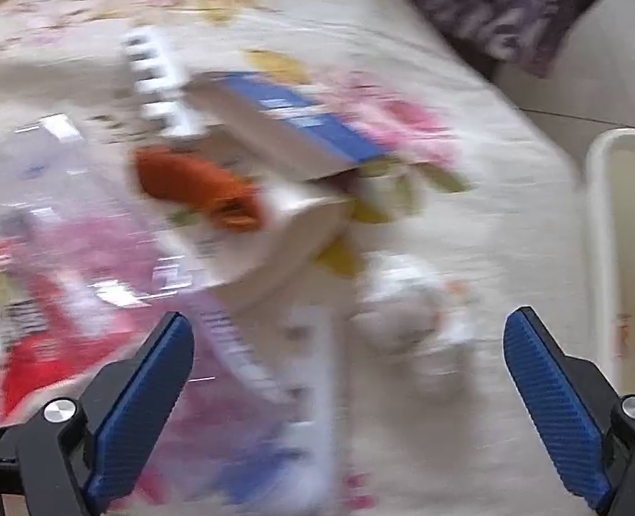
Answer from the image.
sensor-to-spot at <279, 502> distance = 6 inches
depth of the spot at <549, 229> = 9 inches
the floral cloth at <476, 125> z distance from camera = 11 inches
